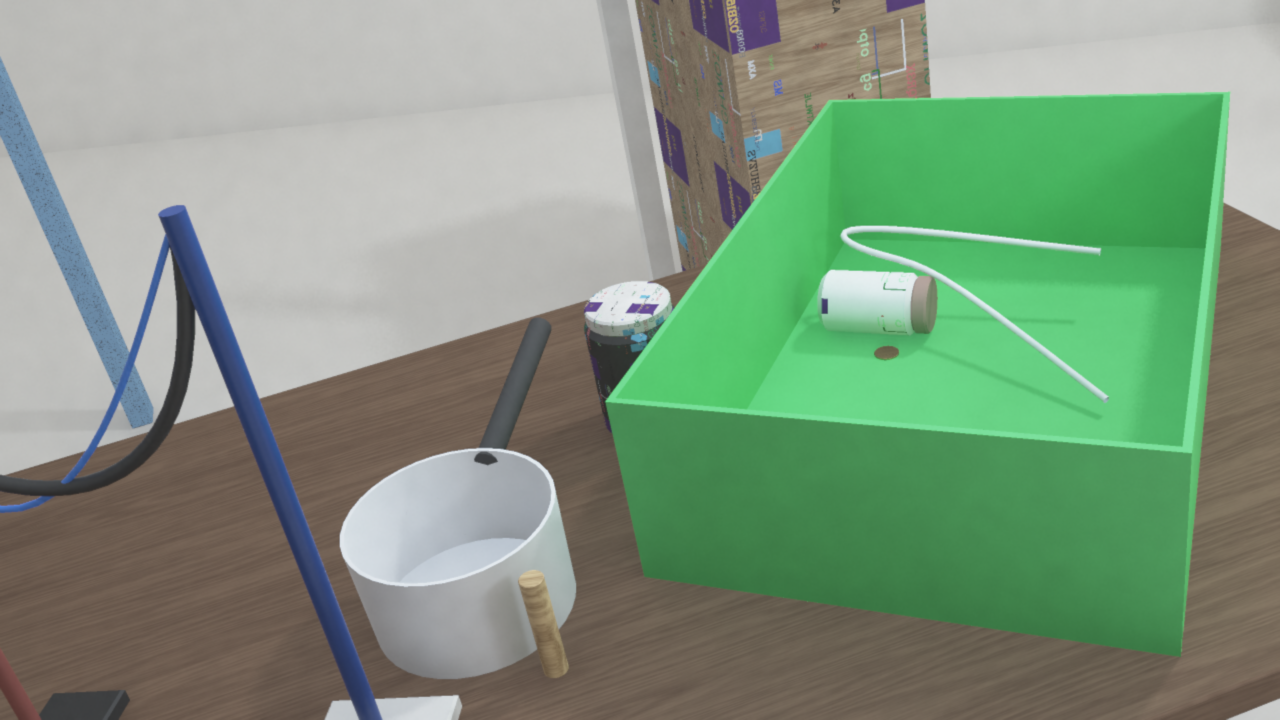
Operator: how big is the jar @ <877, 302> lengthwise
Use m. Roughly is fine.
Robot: 0.1 m
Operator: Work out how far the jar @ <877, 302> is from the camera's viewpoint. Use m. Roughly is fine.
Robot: 1.2 m
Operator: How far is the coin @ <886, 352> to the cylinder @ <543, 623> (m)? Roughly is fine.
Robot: 0.5 m
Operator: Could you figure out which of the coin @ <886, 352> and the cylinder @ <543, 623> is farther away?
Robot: The coin
